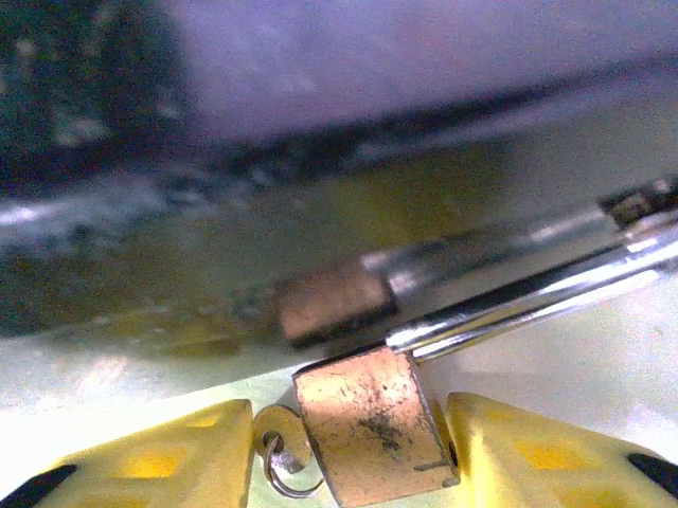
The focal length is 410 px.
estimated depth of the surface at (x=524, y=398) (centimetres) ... 9.8
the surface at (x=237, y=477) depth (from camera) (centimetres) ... 8.1
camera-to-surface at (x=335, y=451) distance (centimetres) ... 8.4
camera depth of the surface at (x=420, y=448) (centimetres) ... 8.3
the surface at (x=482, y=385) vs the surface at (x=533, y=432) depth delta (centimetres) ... 2.8
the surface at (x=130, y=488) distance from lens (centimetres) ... 5.9
